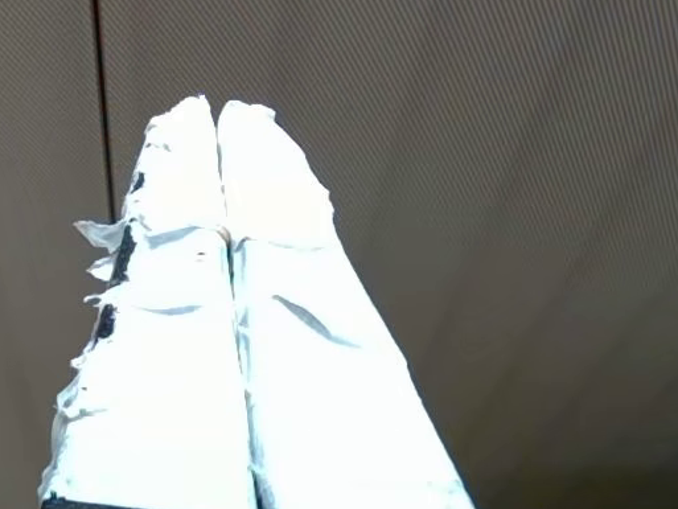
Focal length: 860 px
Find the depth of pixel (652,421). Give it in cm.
54.0 cm.
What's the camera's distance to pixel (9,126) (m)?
0.276 m.
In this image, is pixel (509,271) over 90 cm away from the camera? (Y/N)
N.
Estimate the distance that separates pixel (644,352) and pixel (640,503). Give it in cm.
22.4 cm.
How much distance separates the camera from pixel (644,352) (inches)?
18.5 in.
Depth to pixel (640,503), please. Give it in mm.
653 mm.
